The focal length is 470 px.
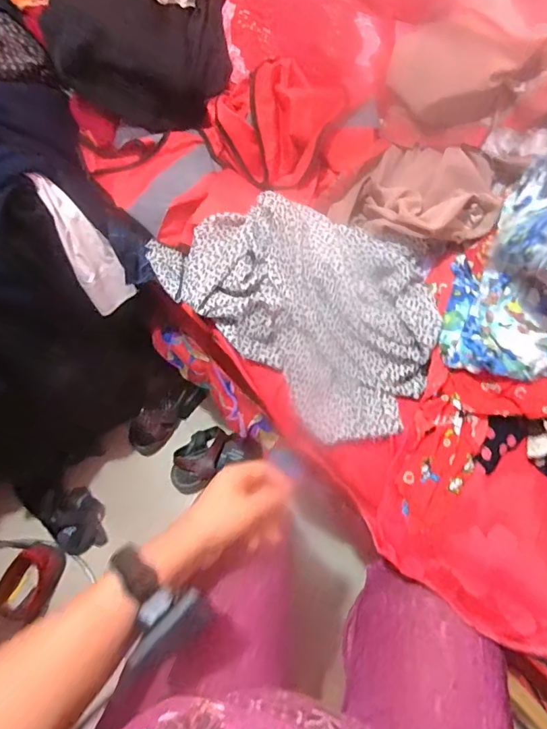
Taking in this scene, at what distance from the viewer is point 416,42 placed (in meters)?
0.553

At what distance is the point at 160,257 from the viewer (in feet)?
2.196

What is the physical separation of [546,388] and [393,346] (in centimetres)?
16.7

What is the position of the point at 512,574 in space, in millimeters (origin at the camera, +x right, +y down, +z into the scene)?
(247, 213, 495)

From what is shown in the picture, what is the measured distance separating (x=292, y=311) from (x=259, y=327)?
0.050 meters

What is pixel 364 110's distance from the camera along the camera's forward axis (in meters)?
0.608

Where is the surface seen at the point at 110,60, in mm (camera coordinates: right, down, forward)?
(-219, -413, 613)

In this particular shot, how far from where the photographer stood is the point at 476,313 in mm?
507

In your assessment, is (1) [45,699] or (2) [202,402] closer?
(1) [45,699]

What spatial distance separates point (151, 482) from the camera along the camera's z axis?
1.088 meters

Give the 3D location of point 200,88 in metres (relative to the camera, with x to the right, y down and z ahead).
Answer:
(-0.109, -0.417, 0.678)

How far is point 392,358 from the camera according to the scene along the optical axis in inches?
21.88

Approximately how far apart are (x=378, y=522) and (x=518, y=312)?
27.5 cm

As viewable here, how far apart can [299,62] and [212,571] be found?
0.624 meters

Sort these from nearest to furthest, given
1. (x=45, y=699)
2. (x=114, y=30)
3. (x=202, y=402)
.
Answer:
(x=45, y=699)
(x=114, y=30)
(x=202, y=402)

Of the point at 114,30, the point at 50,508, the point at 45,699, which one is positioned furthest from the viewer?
the point at 50,508

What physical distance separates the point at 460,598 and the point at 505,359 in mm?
251

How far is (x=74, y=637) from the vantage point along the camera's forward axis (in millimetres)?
398

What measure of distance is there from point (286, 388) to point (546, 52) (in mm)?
525

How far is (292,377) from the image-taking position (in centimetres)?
58.2

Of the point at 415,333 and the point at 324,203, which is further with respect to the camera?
the point at 324,203

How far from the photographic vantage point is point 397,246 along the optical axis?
556 millimetres

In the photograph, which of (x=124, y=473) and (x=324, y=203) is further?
(x=124, y=473)
